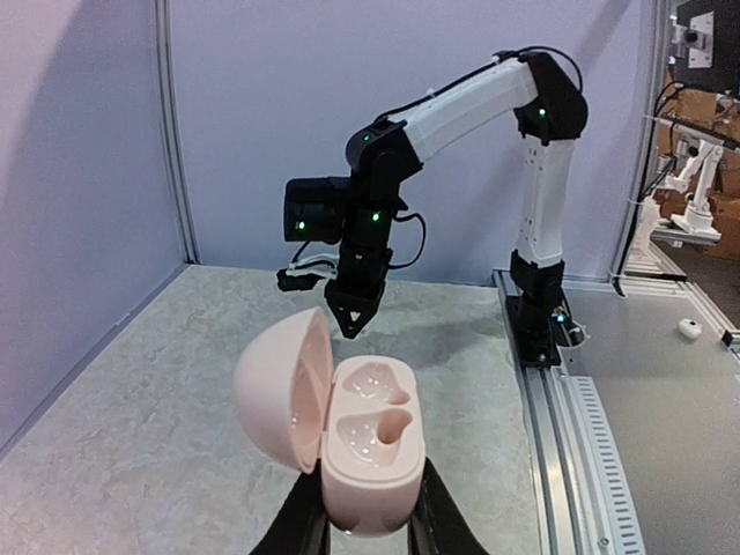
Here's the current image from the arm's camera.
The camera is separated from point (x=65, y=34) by 17.4 in.
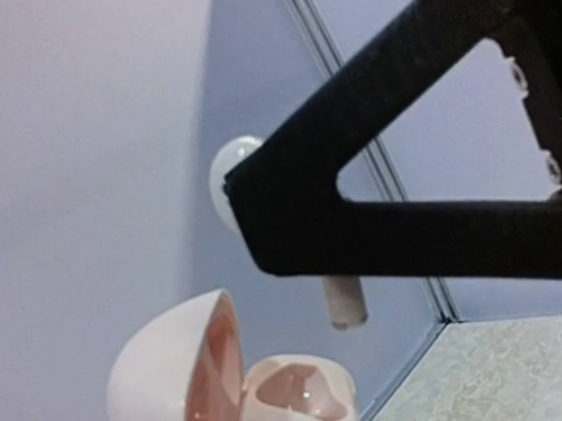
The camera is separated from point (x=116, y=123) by 25.3 in.
